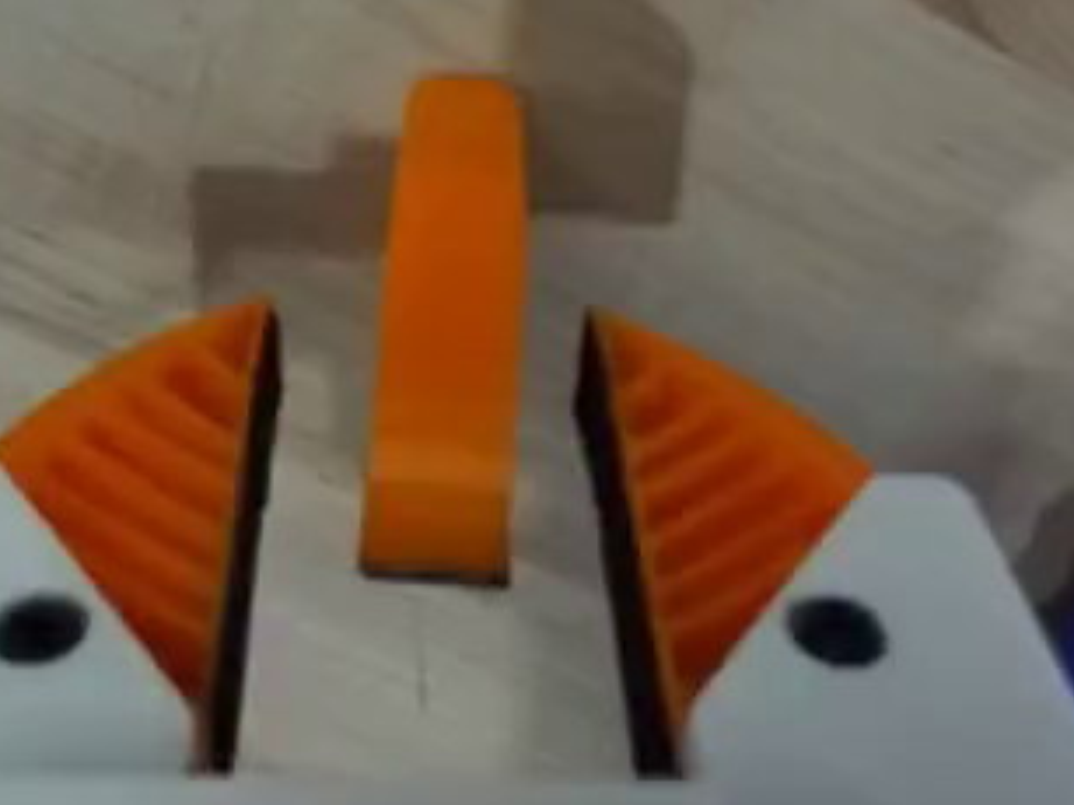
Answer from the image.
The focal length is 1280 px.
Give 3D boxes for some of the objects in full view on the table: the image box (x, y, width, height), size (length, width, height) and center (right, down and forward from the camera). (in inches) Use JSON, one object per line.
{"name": "orange rectangular block", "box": [360, 77, 168, 507], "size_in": [1.6, 0.8, 3.6], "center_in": [-0.5, -0.8, 7.7]}

